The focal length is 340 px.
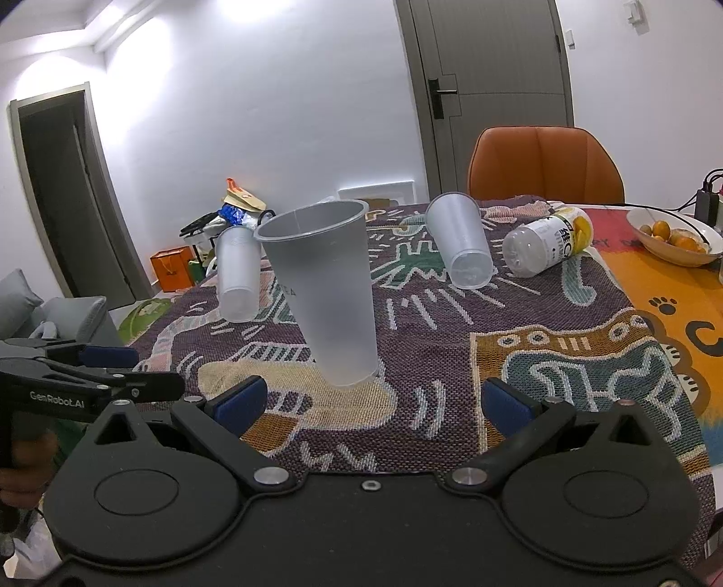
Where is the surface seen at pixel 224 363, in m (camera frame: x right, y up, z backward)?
(-0.162, -0.071, -0.344)

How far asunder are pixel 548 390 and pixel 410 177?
5.698 ft

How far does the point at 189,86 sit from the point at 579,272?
2.382 meters

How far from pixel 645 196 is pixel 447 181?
108.8cm

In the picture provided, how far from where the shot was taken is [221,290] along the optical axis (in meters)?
0.402

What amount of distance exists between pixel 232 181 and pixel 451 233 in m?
2.002

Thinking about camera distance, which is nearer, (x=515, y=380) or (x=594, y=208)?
(x=515, y=380)

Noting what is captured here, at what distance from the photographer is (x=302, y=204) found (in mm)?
2004

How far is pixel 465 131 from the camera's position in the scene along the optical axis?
159.5cm

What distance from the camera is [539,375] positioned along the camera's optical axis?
248 mm

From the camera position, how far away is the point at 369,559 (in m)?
0.037

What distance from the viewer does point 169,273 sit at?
2.363 meters

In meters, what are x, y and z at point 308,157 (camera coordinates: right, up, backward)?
(-0.368, 0.834, -1.843)

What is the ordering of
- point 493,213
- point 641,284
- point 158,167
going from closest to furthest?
point 641,284 → point 493,213 → point 158,167

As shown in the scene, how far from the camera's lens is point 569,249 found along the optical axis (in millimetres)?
366

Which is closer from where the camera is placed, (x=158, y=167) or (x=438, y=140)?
(x=438, y=140)

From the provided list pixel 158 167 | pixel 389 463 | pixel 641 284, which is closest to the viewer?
pixel 389 463

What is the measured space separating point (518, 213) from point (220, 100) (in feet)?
6.550

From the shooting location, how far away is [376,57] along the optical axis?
4.810 feet

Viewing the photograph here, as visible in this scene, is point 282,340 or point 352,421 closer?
point 352,421

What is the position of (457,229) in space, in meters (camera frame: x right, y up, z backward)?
(0.107, 0.087, -0.400)

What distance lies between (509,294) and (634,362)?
16.8cm

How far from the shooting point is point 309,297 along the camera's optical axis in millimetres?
233
